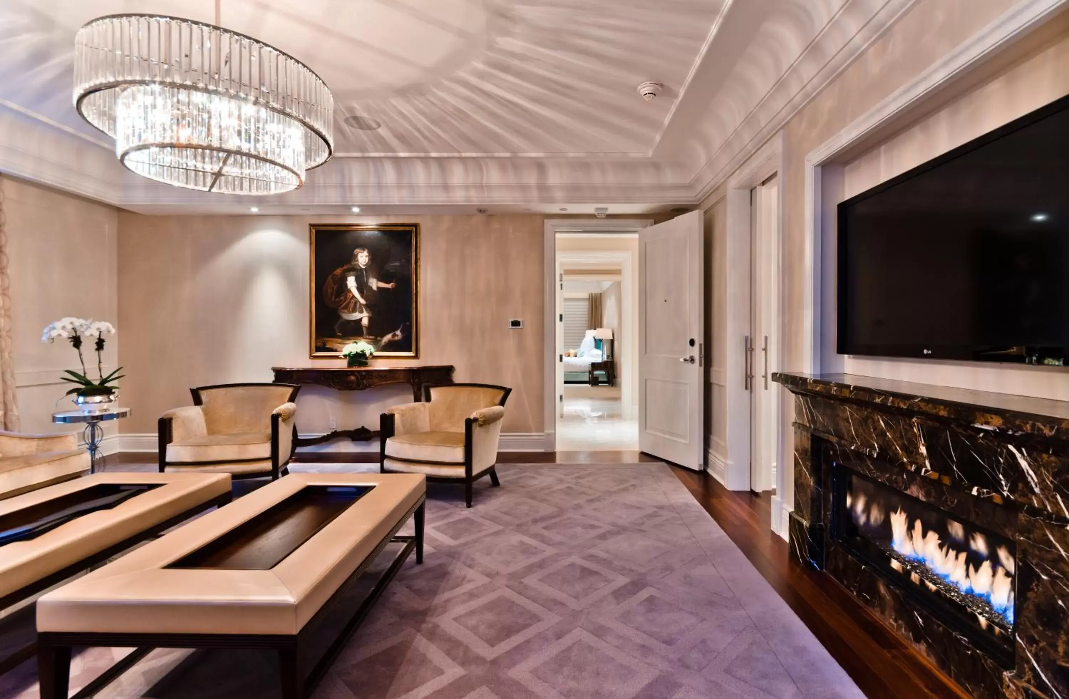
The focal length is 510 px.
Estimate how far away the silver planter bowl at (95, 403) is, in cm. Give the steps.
Endpoints: (73, 400), (117, 397)
True span ≈ 30.9 cm
Span in the image = √((117 − 73)² + (400 − 397)²) = 44 px
Distance from the camera = focal length × true span / span in the image = 510 × 30.9 / 44 = 358.2 cm
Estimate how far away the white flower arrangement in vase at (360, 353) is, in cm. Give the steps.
Endpoints: (342, 352), (374, 352)
True span ≈ 32.4 cm
Span in the image = 374 − 342 = 32 px
Distance from the camera = focal length × true span / span in the image = 510 × 32.4 / 32 = 516.4 cm
